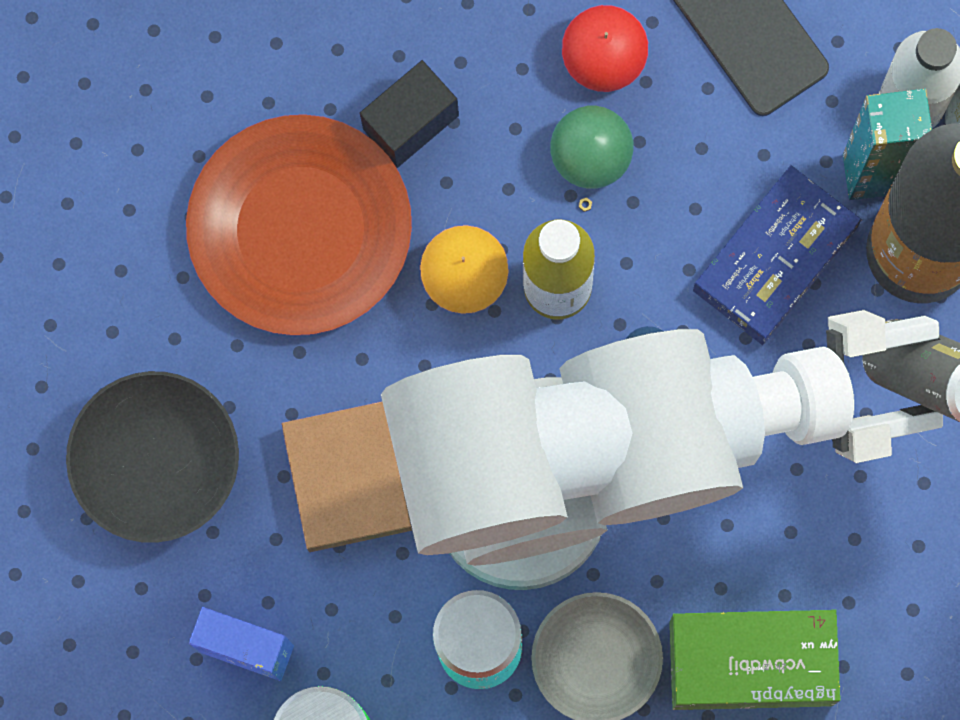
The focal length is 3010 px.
The box @ x=241, y=644 sits 229 cm from the camera.
Seen from the camera, the ball @ x=591, y=147 lies at a depth of 238 cm.
Depth-wise, the spot at x=769, y=65 exceeds the spot at x=581, y=434 by 37 cm.
From the ball @ x=591, y=147 to the box @ x=241, y=644 it is 48 cm.
In the real scene, the bowl @ x=597, y=657 and the spot at x=169, y=161 are separated by 53 cm, point to point.
Measured from the camera, the bowl @ x=597, y=657 is 237 cm away.
